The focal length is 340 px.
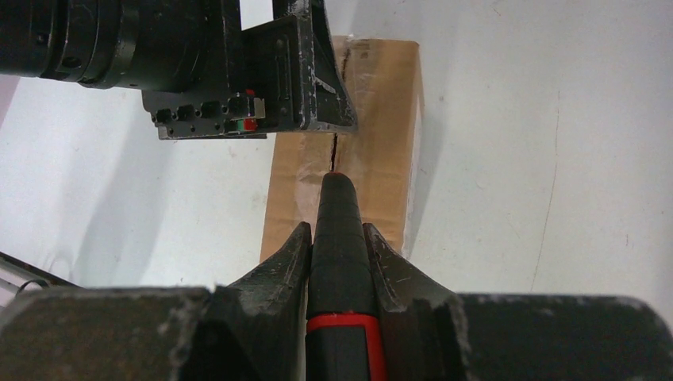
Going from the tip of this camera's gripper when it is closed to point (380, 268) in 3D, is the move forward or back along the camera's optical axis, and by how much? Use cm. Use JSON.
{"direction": "back", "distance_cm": 5.4}

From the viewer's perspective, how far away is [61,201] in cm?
42.4

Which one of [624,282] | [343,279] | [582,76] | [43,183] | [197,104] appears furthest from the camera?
[43,183]

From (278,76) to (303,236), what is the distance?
0.08m

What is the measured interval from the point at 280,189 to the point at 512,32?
29.2 centimetres

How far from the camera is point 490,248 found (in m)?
0.33

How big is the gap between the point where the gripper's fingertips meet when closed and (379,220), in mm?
81

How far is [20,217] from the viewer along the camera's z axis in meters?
0.43

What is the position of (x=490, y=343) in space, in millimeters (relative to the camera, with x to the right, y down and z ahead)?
(14, 14, 32)

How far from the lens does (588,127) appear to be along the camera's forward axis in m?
0.32

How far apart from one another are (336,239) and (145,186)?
1.220 ft

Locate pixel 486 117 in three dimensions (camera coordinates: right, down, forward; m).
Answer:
(0.148, -0.074, 0.341)

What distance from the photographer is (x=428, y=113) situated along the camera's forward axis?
35.2 centimetres

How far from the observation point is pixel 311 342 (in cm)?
8.0

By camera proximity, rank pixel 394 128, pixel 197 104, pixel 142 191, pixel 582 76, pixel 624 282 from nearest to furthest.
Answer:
1. pixel 197 104
2. pixel 394 128
3. pixel 624 282
4. pixel 582 76
5. pixel 142 191

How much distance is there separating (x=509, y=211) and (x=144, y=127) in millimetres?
422

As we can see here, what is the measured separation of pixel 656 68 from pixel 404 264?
38.2 centimetres

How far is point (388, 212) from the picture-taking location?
0.740ft

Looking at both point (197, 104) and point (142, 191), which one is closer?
point (197, 104)

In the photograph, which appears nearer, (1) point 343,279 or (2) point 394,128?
(1) point 343,279

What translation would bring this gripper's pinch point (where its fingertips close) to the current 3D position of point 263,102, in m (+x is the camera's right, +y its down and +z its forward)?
(-0.036, -0.060, 0.013)

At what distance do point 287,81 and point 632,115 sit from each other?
0.34m

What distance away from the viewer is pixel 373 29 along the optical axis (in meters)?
0.38

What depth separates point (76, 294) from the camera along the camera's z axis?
3.6 cm

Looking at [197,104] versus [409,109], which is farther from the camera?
[409,109]

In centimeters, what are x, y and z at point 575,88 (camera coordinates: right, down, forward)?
(23.0, -10.0, 32.9)

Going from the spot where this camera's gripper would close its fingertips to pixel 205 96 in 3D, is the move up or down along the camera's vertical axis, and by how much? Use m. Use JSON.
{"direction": "up", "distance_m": 0.063}
